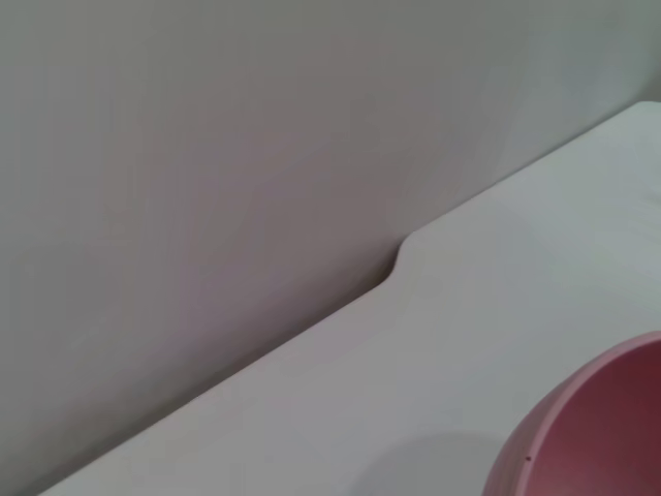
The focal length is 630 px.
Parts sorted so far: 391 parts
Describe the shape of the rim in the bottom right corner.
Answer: Curved and rounded
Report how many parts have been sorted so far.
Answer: So far, 391 parts have been sorted.
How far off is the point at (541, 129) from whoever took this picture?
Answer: Around 51.5 centimeters
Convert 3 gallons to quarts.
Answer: 3 gallons is 12 quarts.
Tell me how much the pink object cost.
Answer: I can't tell its price from the photo.
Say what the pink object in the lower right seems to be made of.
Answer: Smooth plastic or ceramic
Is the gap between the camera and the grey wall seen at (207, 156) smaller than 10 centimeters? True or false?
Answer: False
